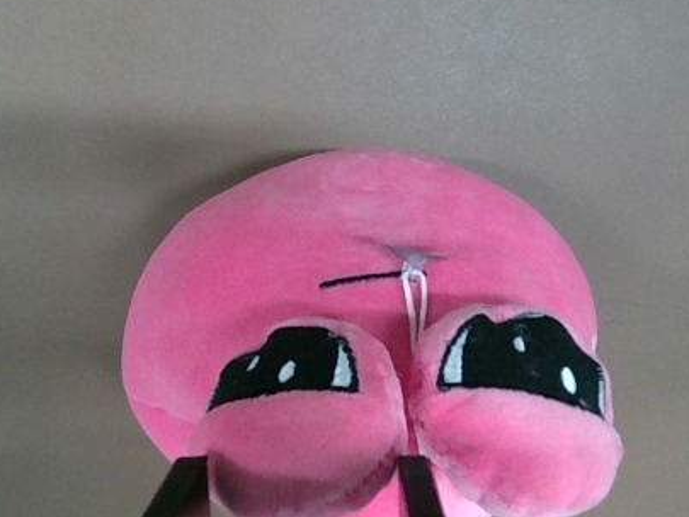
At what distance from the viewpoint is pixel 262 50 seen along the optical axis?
298 mm

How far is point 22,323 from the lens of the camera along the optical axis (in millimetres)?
327

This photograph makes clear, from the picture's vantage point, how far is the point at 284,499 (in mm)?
147

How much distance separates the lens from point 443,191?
0.779 feet

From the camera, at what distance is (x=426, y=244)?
0.701ft

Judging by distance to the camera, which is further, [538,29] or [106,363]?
[106,363]

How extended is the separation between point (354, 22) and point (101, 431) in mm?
241

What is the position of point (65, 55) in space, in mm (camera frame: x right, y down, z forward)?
(-126, -92, 296)

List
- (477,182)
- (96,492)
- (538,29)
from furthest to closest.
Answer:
(96,492) > (538,29) > (477,182)

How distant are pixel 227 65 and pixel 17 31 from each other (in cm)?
9.4

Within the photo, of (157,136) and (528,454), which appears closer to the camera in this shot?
(528,454)

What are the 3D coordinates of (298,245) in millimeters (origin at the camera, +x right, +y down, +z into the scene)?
(-15, -4, 214)

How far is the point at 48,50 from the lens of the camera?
0.29 m

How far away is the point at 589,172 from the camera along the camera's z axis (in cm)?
31.8

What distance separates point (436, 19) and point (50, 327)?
23.9 centimetres

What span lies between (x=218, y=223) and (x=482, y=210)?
0.309 ft

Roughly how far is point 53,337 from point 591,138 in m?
0.28

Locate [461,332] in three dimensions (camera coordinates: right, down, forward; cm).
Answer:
(3.1, 2.0, 17.6)

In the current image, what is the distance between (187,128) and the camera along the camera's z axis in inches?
12.04

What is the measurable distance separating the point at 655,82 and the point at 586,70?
3.5cm

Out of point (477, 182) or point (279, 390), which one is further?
point (477, 182)

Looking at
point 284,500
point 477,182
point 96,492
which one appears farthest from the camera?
point 96,492

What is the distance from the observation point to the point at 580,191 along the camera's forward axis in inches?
12.59
